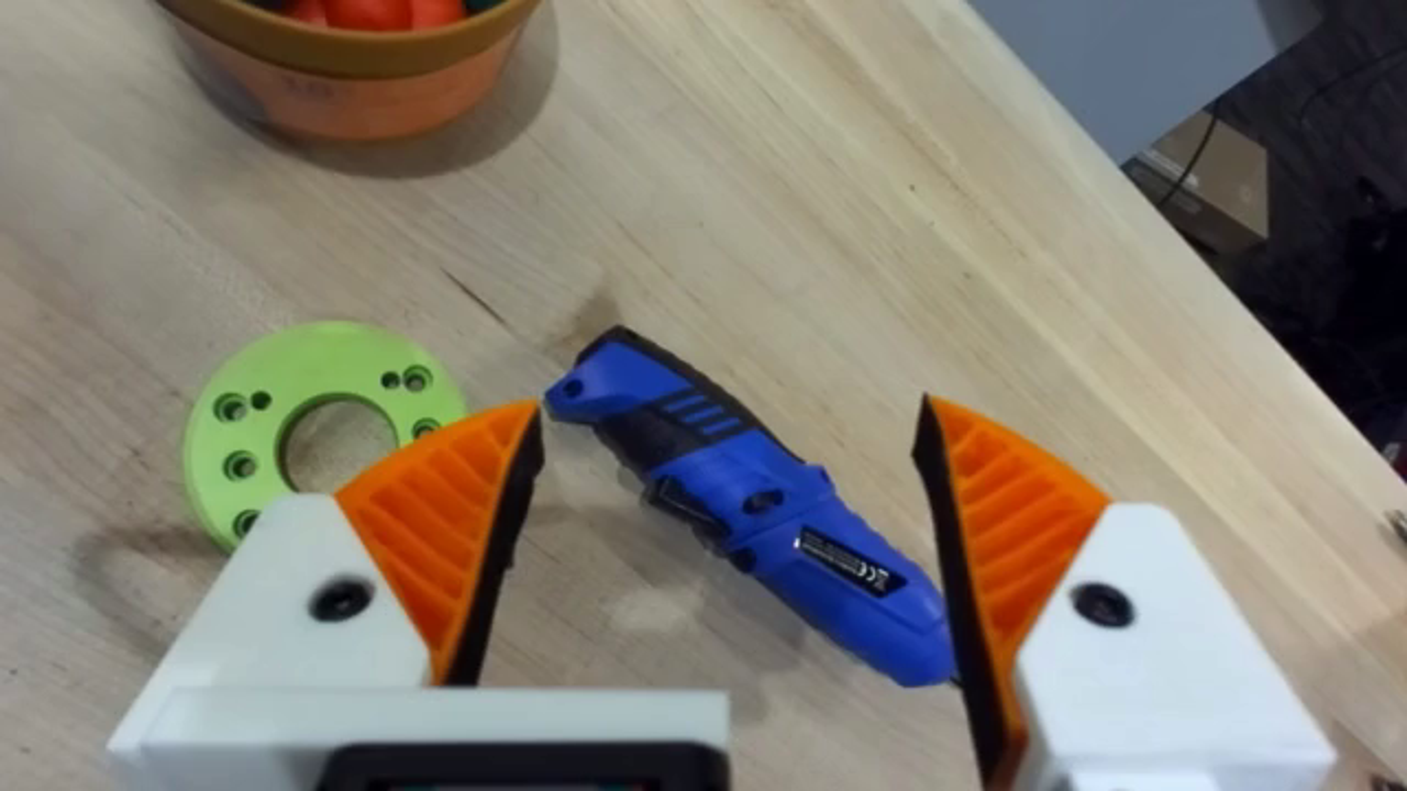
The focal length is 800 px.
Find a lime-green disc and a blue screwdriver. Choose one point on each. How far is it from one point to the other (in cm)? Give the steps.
Lime-green disc: at (306, 418), depth ~ 28.5 cm
Blue screwdriver: at (761, 530), depth ~ 29.0 cm
Offset in the image plane ~ 16.7 cm
Depth offset = 29.0 - 28.5 = 0.5 cm
Total distance = sqrt(offset in the image plane**2 + depth offset**2) = sqrt(16.7**2 + 0.5**2) = 16.7 cm
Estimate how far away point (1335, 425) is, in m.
0.512
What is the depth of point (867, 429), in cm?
37.3
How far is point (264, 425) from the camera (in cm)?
26.6
